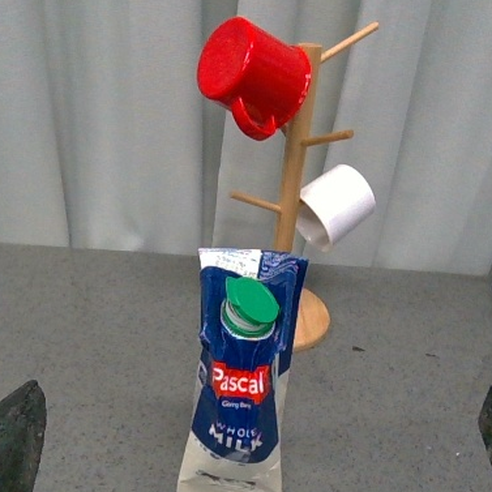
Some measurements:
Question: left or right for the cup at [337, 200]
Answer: right

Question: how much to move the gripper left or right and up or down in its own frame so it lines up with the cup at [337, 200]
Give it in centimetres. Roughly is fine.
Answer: right by 11 cm, down by 10 cm

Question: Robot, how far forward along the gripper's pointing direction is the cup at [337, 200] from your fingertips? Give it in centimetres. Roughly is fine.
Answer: 42 cm

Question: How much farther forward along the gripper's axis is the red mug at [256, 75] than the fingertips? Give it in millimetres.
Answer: 357 mm

